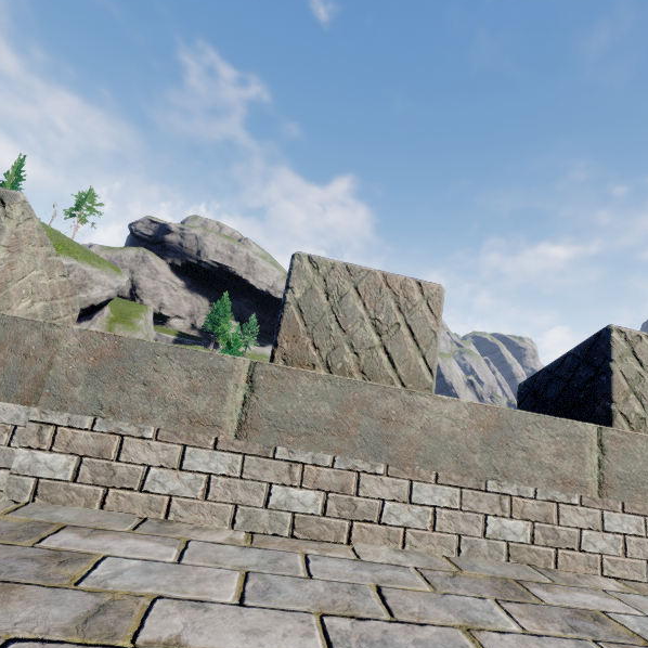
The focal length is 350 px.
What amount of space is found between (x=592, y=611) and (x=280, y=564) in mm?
1754

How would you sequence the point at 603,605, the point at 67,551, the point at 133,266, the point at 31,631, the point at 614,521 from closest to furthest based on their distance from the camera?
the point at 31,631 → the point at 67,551 → the point at 603,605 → the point at 614,521 → the point at 133,266

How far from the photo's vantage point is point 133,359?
2.25 meters

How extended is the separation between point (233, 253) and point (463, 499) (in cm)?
7856

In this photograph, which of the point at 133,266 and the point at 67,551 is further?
the point at 133,266

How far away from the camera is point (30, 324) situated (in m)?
2.22

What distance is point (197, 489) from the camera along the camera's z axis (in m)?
2.15

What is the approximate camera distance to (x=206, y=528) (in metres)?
2.07

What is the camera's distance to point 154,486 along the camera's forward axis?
212 cm

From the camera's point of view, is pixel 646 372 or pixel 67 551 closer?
pixel 67 551

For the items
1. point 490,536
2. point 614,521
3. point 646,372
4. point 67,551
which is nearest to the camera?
point 67,551

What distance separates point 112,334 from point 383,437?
6.32ft

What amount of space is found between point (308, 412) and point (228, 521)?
82cm

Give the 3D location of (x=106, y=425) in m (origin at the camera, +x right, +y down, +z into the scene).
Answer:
(-1.34, 0.63, 2.15)

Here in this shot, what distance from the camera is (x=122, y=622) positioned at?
3.87 ft

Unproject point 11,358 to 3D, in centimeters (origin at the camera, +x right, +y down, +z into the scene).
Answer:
(-193, 21, 216)

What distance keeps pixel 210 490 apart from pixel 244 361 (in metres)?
0.83

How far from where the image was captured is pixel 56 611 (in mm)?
1178

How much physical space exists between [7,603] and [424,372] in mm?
2571

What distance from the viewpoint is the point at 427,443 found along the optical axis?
242cm

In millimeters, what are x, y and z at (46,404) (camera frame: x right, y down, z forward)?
(-1684, 492, 2117)

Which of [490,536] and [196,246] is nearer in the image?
[490,536]

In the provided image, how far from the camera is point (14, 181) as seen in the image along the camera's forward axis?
53274 mm
